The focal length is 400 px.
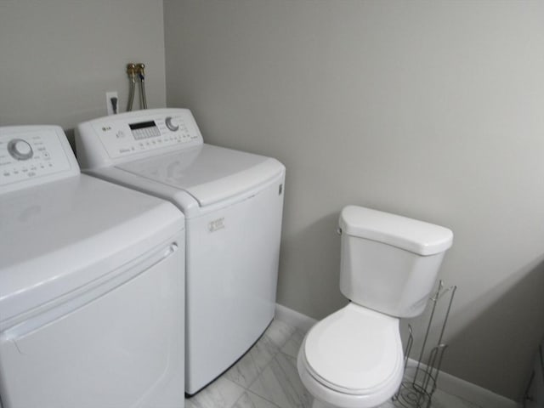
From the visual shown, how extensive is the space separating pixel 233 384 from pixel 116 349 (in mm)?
814

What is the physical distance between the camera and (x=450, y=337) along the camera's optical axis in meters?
1.75

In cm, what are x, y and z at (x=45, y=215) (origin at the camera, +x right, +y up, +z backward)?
(-63, -3, -112)

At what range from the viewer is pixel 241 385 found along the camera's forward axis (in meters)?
1.77

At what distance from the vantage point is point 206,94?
2.01m

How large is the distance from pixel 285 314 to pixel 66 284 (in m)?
1.42

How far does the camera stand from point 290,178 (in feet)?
6.28

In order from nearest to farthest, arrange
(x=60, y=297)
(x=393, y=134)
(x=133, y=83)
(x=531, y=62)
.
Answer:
1. (x=60, y=297)
2. (x=531, y=62)
3. (x=393, y=134)
4. (x=133, y=83)

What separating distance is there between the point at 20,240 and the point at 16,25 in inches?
35.1

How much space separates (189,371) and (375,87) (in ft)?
4.42

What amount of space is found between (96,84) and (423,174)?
56.7 inches

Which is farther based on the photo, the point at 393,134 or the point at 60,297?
the point at 393,134

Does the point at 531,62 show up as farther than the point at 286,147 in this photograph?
No

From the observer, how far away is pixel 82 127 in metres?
1.56

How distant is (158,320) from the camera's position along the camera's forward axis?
4.12 feet

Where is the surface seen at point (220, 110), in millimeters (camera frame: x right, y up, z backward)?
(-256, 463, -2000)

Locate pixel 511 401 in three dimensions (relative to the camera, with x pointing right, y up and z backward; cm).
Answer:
(101, -83, -169)

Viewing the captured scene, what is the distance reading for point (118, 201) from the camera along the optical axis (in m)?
1.25

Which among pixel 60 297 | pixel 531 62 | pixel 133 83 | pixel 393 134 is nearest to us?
pixel 60 297

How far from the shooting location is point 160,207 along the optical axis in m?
1.23

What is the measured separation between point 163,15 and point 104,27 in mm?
371

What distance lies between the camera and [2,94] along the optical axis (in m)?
1.43

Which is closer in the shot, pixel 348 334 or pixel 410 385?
pixel 348 334
